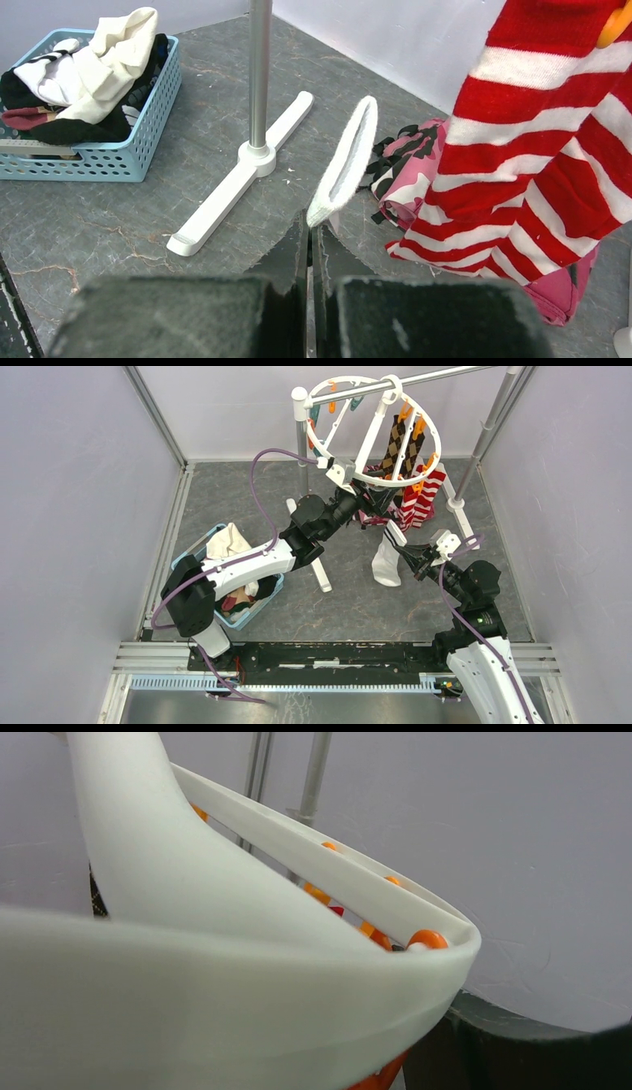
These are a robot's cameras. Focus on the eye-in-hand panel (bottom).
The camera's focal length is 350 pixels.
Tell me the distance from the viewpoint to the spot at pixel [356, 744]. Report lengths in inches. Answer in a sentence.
Its depth is about 23.5 in.

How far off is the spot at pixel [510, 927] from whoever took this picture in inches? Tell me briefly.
About 21.4 in from the camera.

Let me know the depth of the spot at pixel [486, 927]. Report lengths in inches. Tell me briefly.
22.1 in from the camera.

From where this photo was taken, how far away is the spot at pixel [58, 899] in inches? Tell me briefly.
20.6 in.

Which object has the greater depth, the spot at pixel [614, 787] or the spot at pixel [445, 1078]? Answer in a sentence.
It would be the spot at pixel [614, 787].

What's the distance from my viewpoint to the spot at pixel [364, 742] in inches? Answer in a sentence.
The depth is 23.2 in.

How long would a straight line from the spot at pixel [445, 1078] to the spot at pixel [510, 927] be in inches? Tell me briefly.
Roughly 21.4 in.

